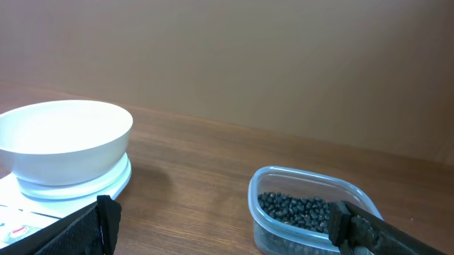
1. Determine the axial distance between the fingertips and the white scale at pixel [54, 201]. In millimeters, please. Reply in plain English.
To be level with the white scale, the gripper must still advance 149 millimeters.
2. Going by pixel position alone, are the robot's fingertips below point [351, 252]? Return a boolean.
False.
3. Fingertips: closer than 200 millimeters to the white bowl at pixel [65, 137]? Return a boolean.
false
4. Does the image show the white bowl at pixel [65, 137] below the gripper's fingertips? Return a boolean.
False.
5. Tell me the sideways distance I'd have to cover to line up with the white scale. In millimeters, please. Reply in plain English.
The left/right gap between the gripper fingers and the white scale measures 216 millimeters left.
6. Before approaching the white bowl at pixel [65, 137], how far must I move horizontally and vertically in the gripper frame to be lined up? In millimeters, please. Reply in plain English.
To line the gripper up with the white bowl at pixel [65, 137] in its own frame, it should move 265 millimeters left and 101 millimeters down.
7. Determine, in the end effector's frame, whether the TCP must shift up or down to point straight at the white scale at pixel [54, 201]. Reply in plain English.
For pointing at the white scale at pixel [54, 201], the required vertical shift in the tool frame is down.
